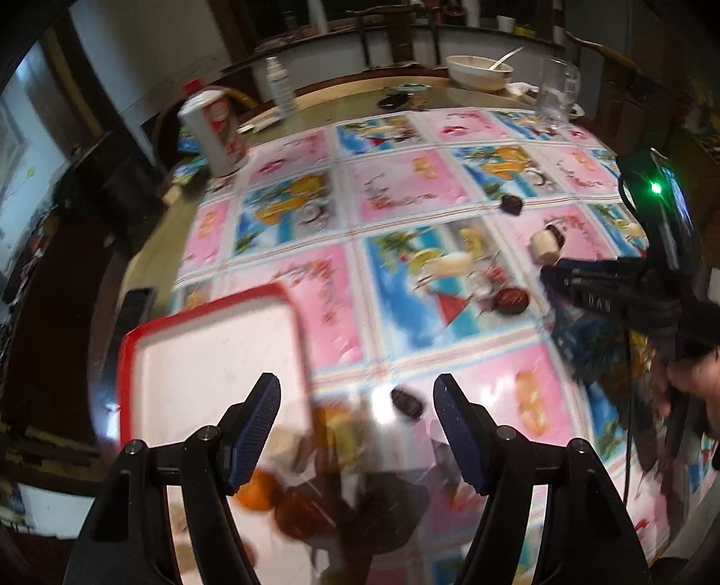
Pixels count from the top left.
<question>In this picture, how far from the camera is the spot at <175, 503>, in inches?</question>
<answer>Roughly 6.3 inches.</answer>
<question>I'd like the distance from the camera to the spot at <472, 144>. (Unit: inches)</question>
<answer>Roughly 13.2 inches.</answer>
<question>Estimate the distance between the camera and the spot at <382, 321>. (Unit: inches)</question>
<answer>Roughly 8.8 inches.</answer>
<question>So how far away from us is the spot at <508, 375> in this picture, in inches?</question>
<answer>Roughly 7.3 inches.</answer>
